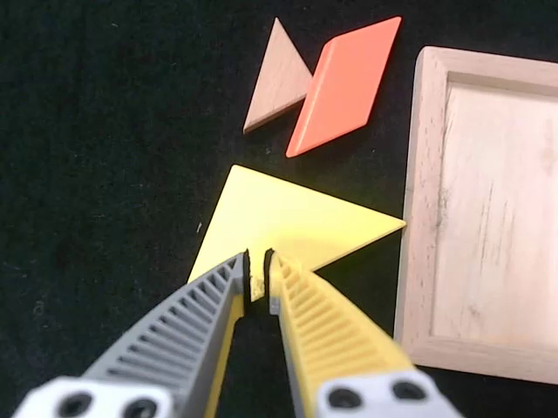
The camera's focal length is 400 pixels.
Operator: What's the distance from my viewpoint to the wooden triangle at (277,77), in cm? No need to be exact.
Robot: Close to 16 cm.
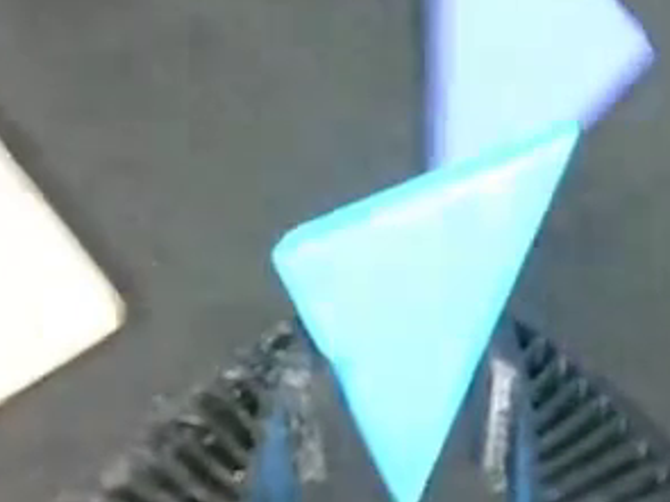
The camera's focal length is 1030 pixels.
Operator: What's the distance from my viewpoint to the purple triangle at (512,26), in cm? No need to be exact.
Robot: Close to 16 cm.
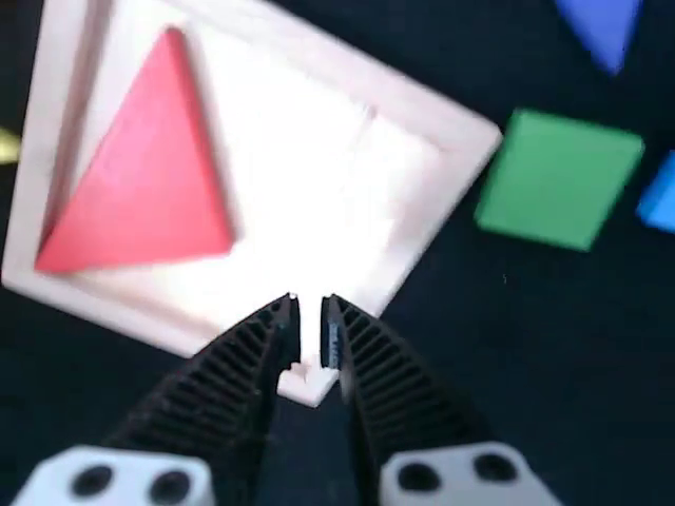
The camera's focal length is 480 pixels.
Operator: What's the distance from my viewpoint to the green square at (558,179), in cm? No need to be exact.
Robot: Close to 14 cm.
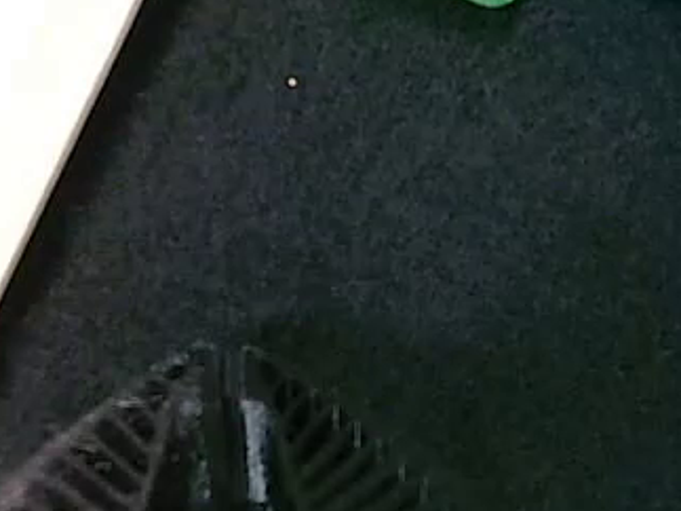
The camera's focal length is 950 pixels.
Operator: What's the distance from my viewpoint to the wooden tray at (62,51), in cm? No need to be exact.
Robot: Close to 12 cm.
